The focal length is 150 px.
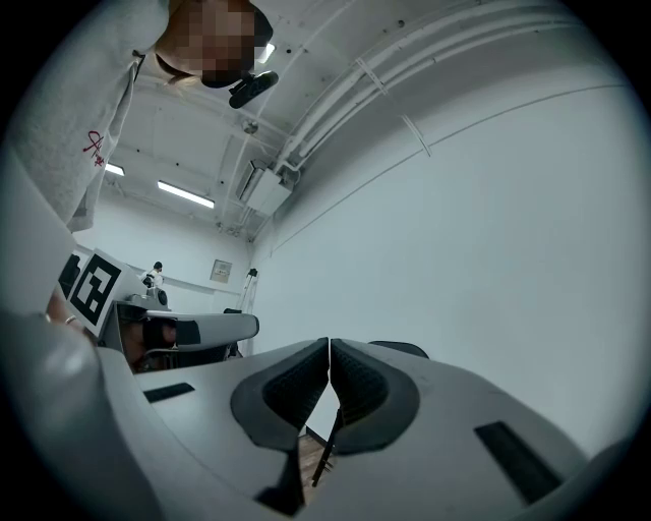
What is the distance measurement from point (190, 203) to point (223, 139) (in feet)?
6.804

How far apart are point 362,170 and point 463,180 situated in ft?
3.096

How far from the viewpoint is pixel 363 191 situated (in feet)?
4.239

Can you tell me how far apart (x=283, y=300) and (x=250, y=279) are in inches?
61.39

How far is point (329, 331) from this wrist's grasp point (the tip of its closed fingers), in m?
1.178

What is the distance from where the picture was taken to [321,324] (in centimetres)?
125.3

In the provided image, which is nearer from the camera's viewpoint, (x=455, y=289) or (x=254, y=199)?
(x=455, y=289)

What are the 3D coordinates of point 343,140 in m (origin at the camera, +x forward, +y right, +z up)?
(1.839, 0.205, 1.689)

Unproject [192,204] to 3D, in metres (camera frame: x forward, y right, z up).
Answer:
(3.034, -3.453, 1.454)

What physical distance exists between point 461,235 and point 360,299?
0.720 meters

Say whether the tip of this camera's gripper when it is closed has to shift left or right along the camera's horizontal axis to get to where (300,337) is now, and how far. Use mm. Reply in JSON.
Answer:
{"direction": "left", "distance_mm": 272}

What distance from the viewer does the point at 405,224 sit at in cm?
91.1

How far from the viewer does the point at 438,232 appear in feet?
2.417

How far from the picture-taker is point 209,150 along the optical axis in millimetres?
2032

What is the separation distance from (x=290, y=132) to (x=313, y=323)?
2.772m

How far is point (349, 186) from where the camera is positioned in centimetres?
147.3

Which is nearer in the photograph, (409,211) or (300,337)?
(409,211)

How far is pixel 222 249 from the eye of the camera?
386.3 centimetres

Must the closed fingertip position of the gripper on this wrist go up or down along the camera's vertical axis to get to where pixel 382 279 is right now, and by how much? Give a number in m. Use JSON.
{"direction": "down", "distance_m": 0.062}

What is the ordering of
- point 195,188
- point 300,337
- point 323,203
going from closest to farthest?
point 300,337 < point 323,203 < point 195,188

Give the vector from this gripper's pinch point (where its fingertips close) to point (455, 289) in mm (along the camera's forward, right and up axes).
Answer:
(506, 614, -83)

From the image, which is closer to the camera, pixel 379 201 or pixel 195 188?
pixel 379 201

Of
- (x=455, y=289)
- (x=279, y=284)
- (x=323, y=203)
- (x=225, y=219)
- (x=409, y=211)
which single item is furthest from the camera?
(x=225, y=219)

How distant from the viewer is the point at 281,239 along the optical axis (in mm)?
2545

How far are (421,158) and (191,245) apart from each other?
4.988 metres

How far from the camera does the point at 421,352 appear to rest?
635mm

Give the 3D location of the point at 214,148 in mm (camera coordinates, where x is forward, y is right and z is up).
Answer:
(2022, -2065, 2042)
